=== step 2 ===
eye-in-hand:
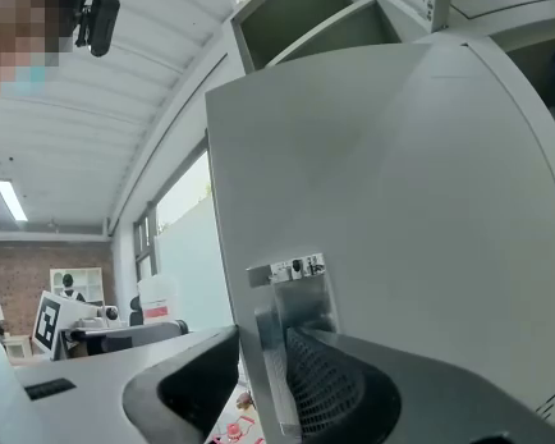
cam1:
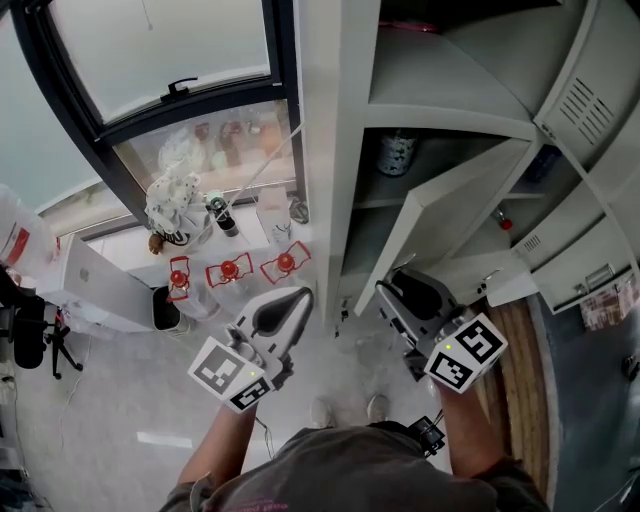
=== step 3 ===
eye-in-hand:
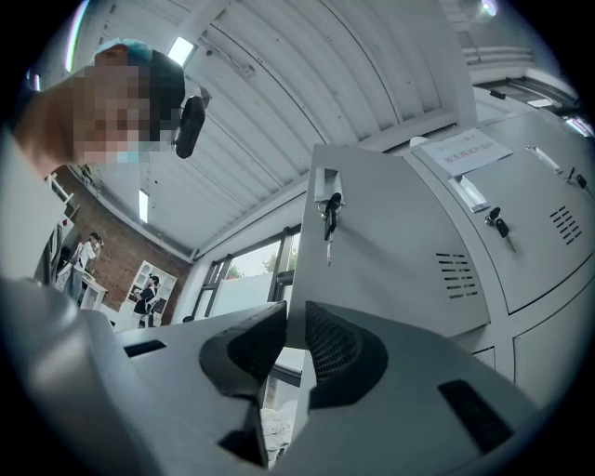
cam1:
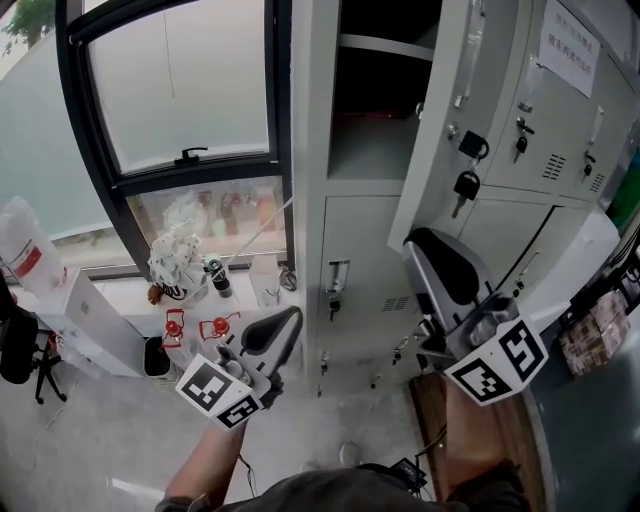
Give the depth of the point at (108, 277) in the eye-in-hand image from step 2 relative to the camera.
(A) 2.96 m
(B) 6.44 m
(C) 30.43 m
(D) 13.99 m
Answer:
A
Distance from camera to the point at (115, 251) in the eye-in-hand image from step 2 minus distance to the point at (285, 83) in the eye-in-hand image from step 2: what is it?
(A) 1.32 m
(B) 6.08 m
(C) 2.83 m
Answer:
C
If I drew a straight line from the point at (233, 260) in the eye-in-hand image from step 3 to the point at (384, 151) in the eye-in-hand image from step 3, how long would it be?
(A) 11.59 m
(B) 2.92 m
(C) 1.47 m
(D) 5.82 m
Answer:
B
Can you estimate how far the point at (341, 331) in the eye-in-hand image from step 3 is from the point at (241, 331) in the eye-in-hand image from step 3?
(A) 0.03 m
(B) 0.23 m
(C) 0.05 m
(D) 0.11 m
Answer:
C
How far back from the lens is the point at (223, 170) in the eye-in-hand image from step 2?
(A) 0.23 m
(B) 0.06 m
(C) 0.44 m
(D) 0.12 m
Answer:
D
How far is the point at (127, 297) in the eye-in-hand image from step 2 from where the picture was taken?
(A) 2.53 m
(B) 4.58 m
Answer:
A
